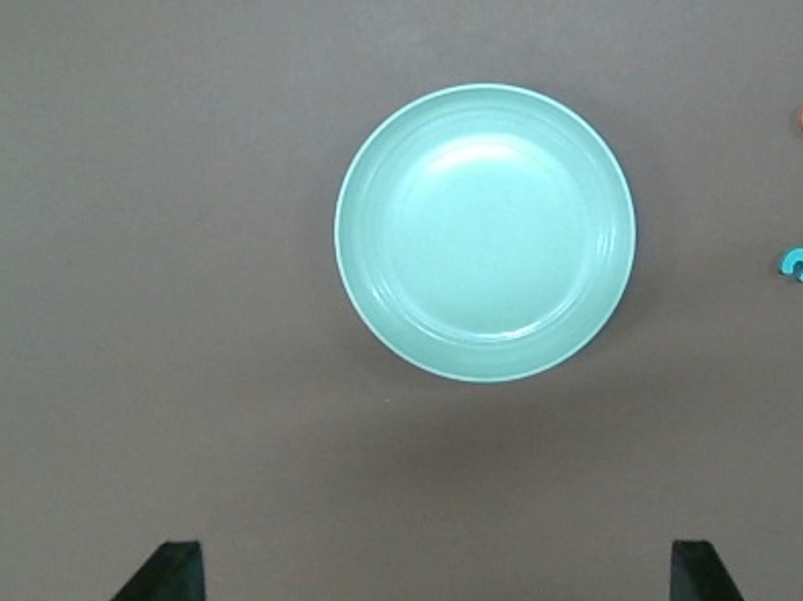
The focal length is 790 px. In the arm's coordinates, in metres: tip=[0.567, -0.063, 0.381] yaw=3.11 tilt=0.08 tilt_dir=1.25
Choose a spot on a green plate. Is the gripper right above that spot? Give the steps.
Green plate: pixel (486, 231)
Spot straight below the gripper: (486, 261)
Gap right in the picture ≈ -0.001 m
Gap up in the picture ≈ 0.020 m
Picture right, in the arm's axes = (cos(yaw), sin(yaw)) = (cos(3.11), sin(3.11)) = (-1.000, 0.032)
Picture up, in the arm's axes = (-sin(yaw), cos(yaw)) = (-0.032, -1.000)
Move = gap right * picture right + gap up * picture up = -0.001 * (-1.000, 0.032) + 0.020 * (-0.032, -1.000) = (0.000, -0.020) m
Goal = tip + move = (0.567, -0.063) + (0.000, -0.020) = (0.567, -0.083) m
Length of the move = sqrt(0.000^2 + (-0.020)^2) = 0.02000 m
Lined up (within 0.02 m)? 0.02000 >= 0.02, so no
